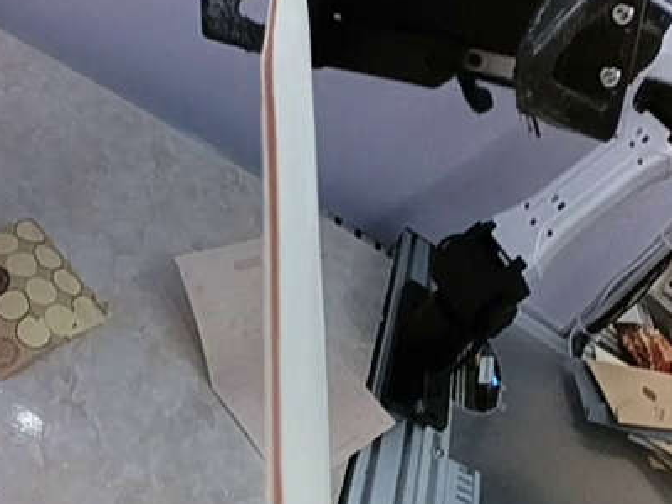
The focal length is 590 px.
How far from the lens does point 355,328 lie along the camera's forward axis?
23.15 inches

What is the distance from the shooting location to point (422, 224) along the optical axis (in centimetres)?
77.8

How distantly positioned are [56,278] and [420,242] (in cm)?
47.8

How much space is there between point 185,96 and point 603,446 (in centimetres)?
69.7

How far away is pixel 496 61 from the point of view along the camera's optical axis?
197mm

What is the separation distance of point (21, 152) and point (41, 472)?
329mm

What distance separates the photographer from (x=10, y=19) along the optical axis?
72.6 cm

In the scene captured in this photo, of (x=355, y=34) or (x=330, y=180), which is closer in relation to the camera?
(x=355, y=34)

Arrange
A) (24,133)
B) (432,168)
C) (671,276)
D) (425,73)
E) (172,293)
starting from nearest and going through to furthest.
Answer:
(425,73) < (172,293) < (24,133) < (432,168) < (671,276)

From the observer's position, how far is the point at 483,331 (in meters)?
0.543

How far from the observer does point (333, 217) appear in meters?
0.766

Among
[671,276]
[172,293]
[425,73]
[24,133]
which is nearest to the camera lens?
[425,73]

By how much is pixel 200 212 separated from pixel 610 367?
0.574m

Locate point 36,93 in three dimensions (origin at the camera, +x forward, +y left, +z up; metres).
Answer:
(0.590, 0.332, 0.181)

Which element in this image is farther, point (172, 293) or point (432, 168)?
point (432, 168)

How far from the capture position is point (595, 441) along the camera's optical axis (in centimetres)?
66.6

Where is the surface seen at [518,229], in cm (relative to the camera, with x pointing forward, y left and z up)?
(50.0, -15.8, 2.1)

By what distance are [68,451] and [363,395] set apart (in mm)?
269

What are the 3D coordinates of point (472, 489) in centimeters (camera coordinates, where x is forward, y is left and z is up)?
(50.4, -12.7, -21.5)

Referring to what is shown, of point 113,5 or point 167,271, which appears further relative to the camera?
point 113,5

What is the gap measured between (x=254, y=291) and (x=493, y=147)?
0.369 m

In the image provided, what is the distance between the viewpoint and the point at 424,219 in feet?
2.537

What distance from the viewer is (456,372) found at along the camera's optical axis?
0.603 meters
